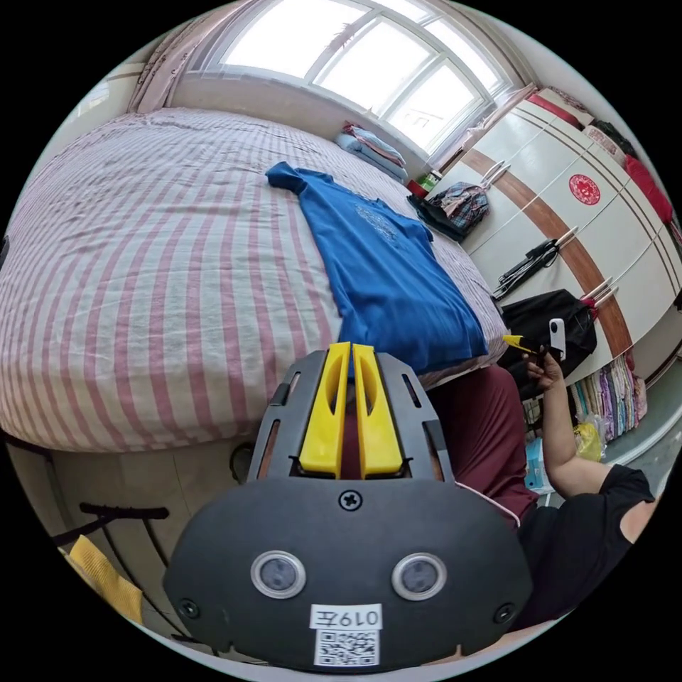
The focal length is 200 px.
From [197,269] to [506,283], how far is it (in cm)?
282.8

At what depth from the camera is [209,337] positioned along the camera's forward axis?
9.52 inches

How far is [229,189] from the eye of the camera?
414 mm

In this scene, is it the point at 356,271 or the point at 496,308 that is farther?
the point at 496,308

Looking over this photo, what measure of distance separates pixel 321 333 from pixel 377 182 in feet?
5.668

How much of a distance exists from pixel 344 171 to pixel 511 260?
86.49 inches

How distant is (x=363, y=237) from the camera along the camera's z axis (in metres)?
0.584

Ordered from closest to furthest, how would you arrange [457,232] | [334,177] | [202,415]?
[202,415] → [334,177] → [457,232]

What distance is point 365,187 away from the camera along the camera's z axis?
3.392 feet

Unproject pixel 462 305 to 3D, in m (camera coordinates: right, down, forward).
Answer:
(0.479, -0.166, 0.716)

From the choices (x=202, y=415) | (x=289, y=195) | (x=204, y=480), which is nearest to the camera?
(x=202, y=415)

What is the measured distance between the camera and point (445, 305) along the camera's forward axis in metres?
0.620

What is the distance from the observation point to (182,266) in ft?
0.818

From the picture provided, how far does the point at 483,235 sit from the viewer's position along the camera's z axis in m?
2.041

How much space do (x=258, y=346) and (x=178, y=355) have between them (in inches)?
4.54

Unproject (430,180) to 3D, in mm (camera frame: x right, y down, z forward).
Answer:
(1541, -2924, 2602)

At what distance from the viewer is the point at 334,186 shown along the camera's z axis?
0.742 m

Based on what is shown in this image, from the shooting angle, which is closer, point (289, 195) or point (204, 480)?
point (289, 195)

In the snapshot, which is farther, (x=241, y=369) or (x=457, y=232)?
(x=457, y=232)

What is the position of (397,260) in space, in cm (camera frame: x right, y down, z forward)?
(18.4, -29.5, 63.1)

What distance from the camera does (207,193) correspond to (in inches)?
14.28

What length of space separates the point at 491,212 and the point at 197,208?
3158mm

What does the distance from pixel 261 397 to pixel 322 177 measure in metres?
0.961
